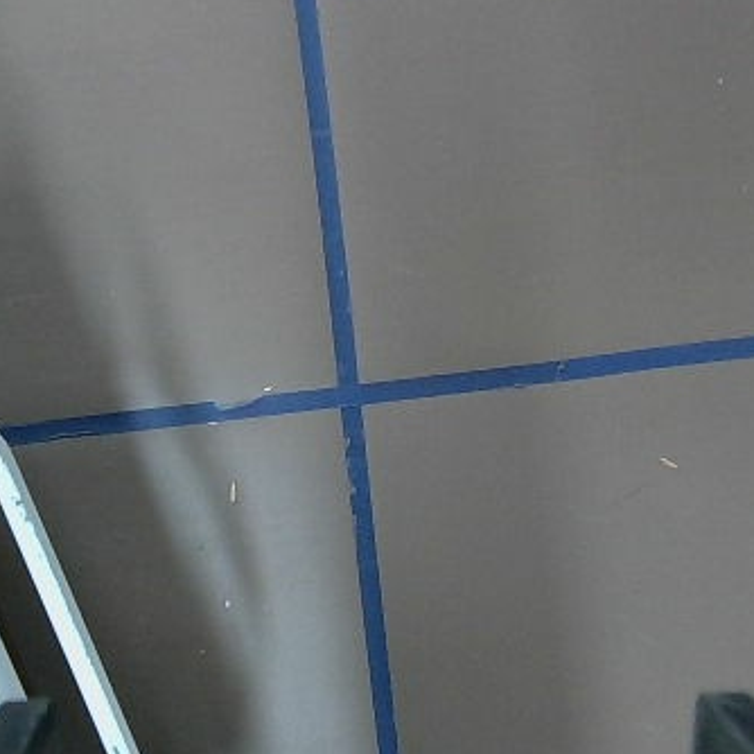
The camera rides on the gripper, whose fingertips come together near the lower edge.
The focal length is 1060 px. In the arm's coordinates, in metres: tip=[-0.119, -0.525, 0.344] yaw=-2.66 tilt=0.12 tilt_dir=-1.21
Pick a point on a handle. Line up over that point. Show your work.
Handle: pixel (59, 608)
Going straight down, the gripper lands at: (330, 483)
Gap right in the image ≈ -0.092 m
Gap up in the image ≈ -0.022 m
Image right, in the arm's axes = (cos(yaw), sin(yaw)) = (cos(-2.66), sin(-2.66)) = (-0.886, -0.463)
Image up, in the arm's axes = (-sin(yaw), cos(yaw)) = (0.463, -0.886)
Move = gap right × image right + gap up × image up = -0.092 × (-0.886, -0.463) + (-0.022) × (0.463, -0.886) = (0.071, 0.062) m
Goal = tip + move = (-0.119, -0.525) + (0.071, 0.062) = (-0.048, -0.463) m
Distance to move = √(0.071² + 0.062²) = 0.094 m
Lined up to begin with (within 0.02 m)? 0.094 ≥ 0.02, so no
